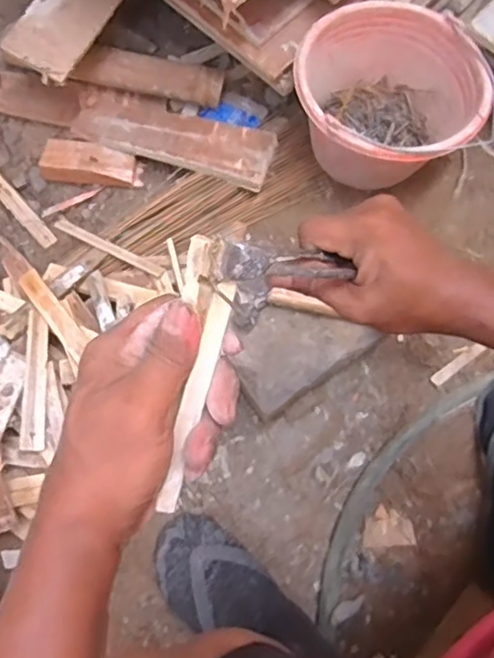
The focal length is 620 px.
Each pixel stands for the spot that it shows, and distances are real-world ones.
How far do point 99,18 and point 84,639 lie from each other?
0.81 m

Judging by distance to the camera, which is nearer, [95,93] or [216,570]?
[216,570]

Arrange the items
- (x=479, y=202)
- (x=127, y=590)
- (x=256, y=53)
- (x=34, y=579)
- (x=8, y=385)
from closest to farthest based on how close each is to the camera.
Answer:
(x=34, y=579) → (x=8, y=385) → (x=127, y=590) → (x=256, y=53) → (x=479, y=202)

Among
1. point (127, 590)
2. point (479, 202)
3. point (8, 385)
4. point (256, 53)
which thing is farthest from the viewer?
point (479, 202)

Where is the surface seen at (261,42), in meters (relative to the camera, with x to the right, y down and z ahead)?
(0.021, -0.403, 0.846)

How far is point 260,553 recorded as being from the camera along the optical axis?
801mm

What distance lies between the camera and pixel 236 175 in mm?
889

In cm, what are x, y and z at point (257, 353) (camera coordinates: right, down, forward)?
(1.2, 2.8, 75.7)

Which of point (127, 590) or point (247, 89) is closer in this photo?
point (127, 590)

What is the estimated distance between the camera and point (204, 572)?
0.74 meters

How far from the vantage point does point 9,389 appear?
2.217 ft

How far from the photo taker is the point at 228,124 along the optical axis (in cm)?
93.6

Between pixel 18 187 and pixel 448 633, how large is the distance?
845mm

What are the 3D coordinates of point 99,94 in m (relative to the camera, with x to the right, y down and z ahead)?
(-0.242, -0.385, 0.990)

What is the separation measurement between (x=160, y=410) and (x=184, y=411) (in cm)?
3.4

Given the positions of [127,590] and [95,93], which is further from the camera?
[95,93]

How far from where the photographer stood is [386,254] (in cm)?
36.6

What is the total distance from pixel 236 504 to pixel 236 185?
1.435 feet

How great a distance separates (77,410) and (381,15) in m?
0.79

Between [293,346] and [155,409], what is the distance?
0.48 meters

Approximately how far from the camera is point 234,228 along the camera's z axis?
0.91 meters

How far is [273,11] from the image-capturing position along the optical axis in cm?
85.8

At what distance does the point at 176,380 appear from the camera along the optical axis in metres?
0.29
